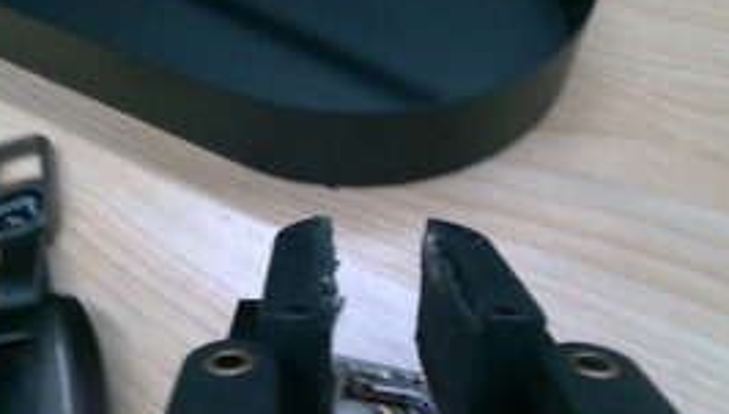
Need to know if the fob seen at 15,385 is further from the camera than the surface at 563,6. Return a boolean.
Answer:
false
Am I right that the surface at 363,94 is closer to the camera than the surface at 437,108, or not? Return a boolean.
Answer:
false
What distance is the surface at 502,127 from the camera at? I need it in cm. No need to be exact.
Answer:
18
What distance is the surface at 75,398 from the camera at? I need it in cm. No need to be exact.
Answer:
12
Guess how far the surface at 596,382 is from the lens. I need it in cm. No need to be exact.
Answer:
7
The surface at 50,102: more than 26 cm from the lens or not? Return a boolean.
Answer:
false
Estimate the true distance between the fob seen at 15,385 and the surface at 363,94. I need it in cm. No need to be exact.
Answer:
13
What's the spatial distance between the surface at 75,398 and the surface at 437,108? I need it in cm. No need to be exact.
Answer:
11
